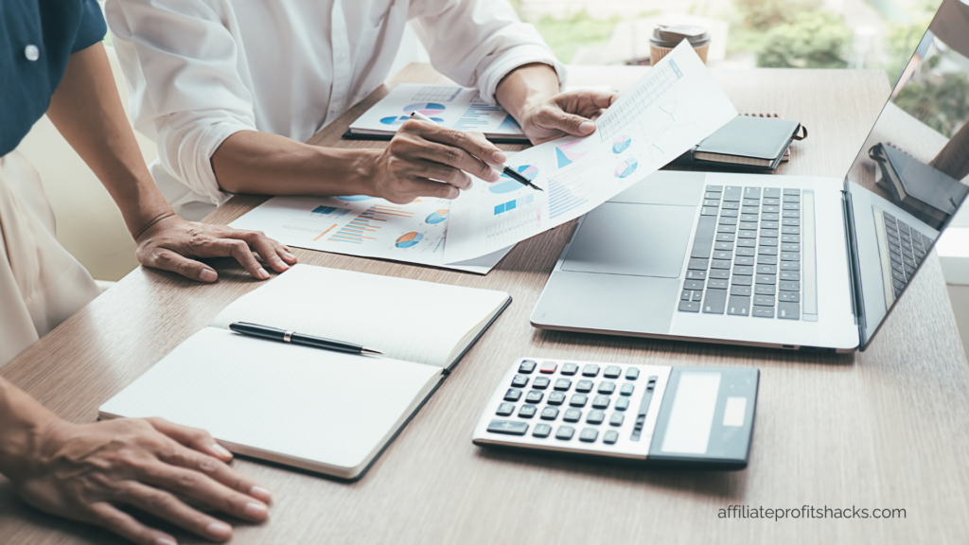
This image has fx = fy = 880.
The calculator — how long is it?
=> 185 millimetres
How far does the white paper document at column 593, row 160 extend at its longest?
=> 321 millimetres
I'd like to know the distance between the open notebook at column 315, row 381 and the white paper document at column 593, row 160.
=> 379 millimetres
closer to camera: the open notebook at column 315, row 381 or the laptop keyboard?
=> the open notebook
